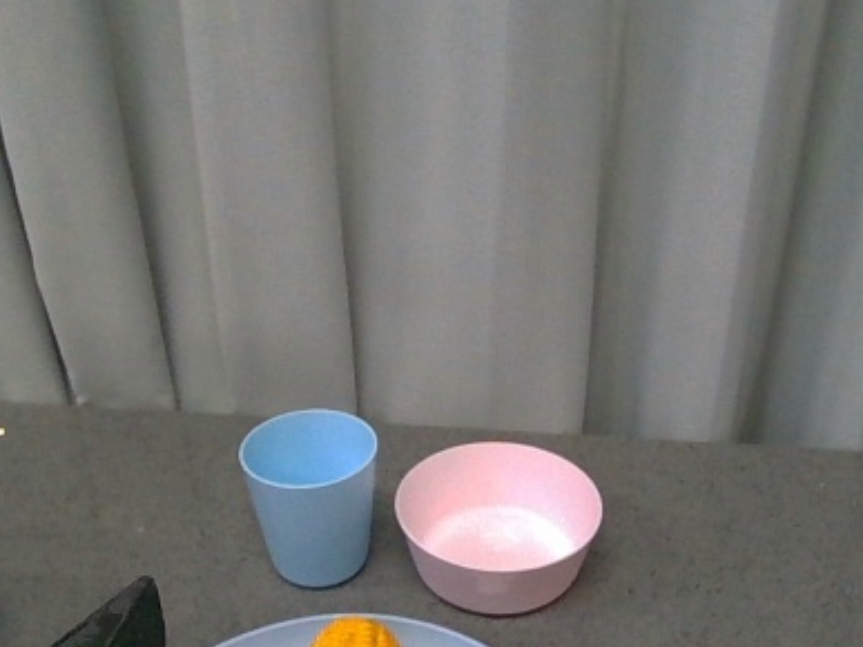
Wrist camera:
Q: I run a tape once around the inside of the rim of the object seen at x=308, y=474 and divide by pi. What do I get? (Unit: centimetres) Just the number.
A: 7.0
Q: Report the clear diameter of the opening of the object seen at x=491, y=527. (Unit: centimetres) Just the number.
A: 11.0
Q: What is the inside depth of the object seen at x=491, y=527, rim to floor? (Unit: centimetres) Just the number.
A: 4.2
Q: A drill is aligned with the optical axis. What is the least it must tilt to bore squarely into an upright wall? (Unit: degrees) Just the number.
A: 26
